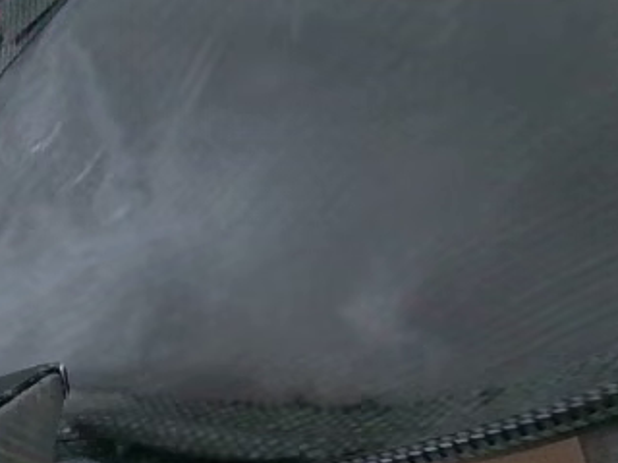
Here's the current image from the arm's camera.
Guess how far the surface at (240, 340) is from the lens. It's about 11.5 cm away.
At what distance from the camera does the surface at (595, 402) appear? It's about 8.4 cm away.
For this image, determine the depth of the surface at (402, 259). The depth is 11.0 cm.
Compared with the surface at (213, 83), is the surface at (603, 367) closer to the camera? yep
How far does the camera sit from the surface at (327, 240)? Estimated at 11.6 cm.
